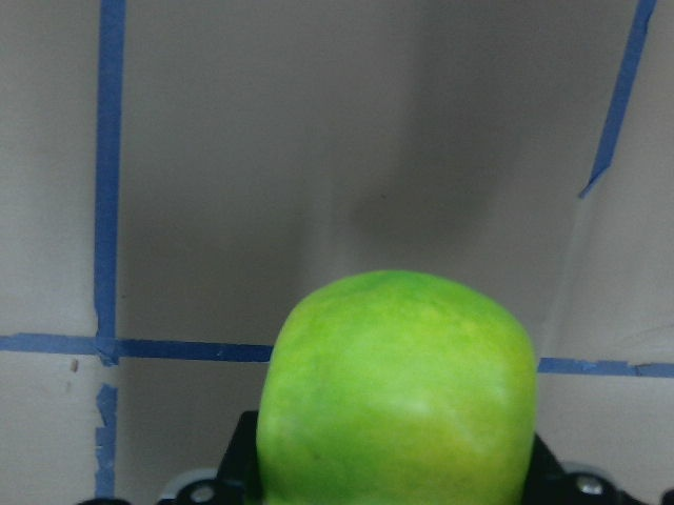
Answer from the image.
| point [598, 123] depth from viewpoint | 0.25 meters |
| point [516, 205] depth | 0.26 meters |
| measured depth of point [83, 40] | 0.21 meters |
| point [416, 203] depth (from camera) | 0.25 meters |
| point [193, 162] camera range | 0.23 meters |
